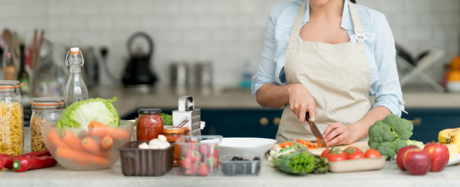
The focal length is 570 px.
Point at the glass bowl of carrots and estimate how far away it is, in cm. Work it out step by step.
Location: (86, 144)
Endpoints: (46, 146), (130, 139)
Apparent size = sqrt((130 - 46)^2 + (146 - 139)^2) = 84 px
True size: about 26.1 cm
Distance = focal length * true size / apparent size = 570 * 26.1 / 84 = 177.1 cm
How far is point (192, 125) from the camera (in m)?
1.912
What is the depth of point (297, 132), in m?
2.654
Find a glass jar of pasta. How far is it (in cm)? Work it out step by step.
Location: (43, 116)
Endpoints: (30, 151), (52, 96)
Apparent size = sqrt((52 - 30)^2 + (151 - 96)^2) = 59 px
True size: about 20.0 cm
Distance = focal length * true size / apparent size = 570 * 20.0 / 59 = 193.2 cm
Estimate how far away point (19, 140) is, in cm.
198.0
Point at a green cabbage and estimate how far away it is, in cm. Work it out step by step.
Location: (90, 113)
Endpoints: (59, 118), (116, 110)
Apparent size = sqrt((116 - 59)^2 + (118 - 110)^2) = 58 px
True size: about 18.0 cm
Distance = focal length * true size / apparent size = 570 * 18.0 / 58 = 176.9 cm
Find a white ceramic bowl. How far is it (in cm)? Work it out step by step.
Location: (245, 145)
Endpoints: (218, 146), (274, 144)
Apparent size = sqrt((274 - 218)^2 + (146 - 144)^2) = 56 px
True size: about 18.8 cm
Distance = focal length * true size / apparent size = 570 * 18.8 / 56 = 191.4 cm
